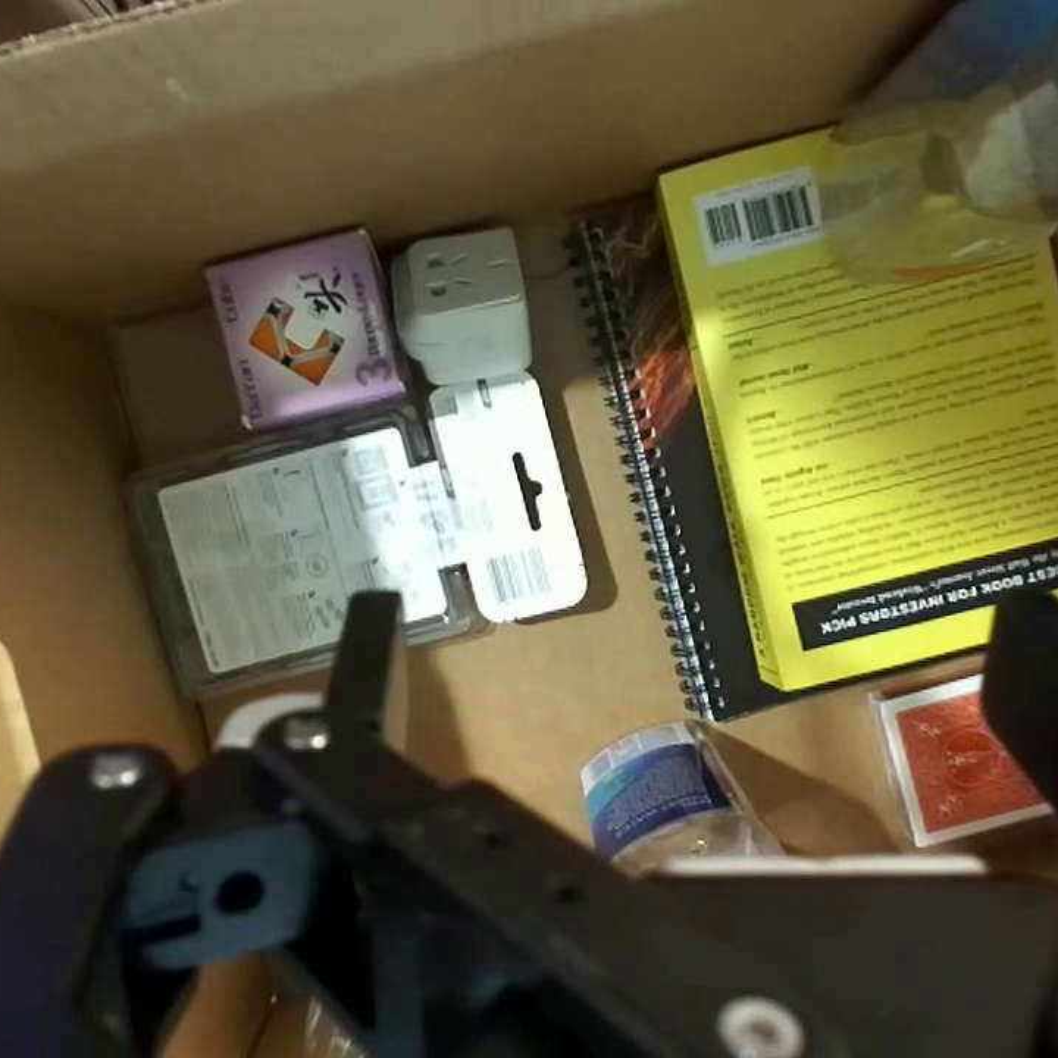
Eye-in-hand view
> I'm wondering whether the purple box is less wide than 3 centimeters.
no
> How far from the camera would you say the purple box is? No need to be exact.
roughly 39 centimeters
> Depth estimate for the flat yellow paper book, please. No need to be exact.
roughly 41 centimeters
